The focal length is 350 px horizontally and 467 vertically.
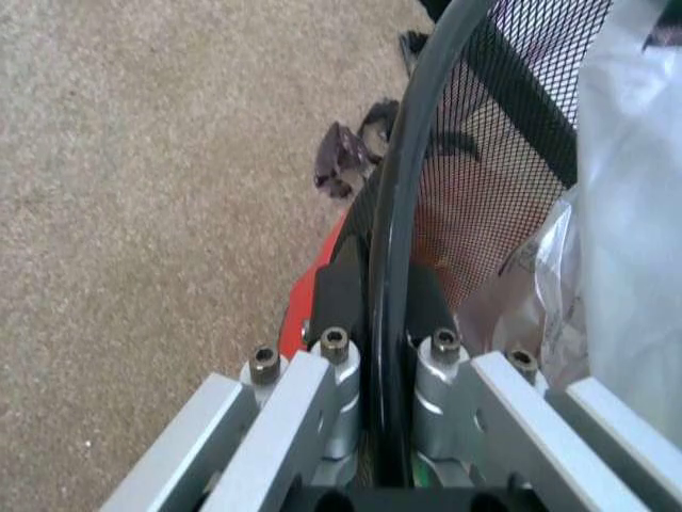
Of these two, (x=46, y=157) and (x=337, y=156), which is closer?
(x=46, y=157)

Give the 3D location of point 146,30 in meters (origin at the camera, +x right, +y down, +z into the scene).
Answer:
(-0.175, -0.155, 0.310)

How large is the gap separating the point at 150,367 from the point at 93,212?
10.3 centimetres

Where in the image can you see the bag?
[629,214]

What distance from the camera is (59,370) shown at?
25.2cm

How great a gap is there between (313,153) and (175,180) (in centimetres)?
13.1

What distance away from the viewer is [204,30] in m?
0.329

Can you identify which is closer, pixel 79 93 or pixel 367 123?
pixel 79 93

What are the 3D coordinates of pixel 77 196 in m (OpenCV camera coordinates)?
(-0.208, -0.037, 0.272)

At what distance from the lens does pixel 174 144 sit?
0.999 ft

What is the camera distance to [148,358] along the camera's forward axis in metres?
0.274

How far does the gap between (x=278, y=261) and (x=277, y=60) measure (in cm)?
15.7

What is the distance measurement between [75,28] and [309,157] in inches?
8.39

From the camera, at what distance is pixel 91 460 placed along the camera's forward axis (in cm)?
25.2

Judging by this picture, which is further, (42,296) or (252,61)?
(252,61)

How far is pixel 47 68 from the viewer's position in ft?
0.908

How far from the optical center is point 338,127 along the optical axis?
0.363 metres

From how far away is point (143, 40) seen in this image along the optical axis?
0.308m
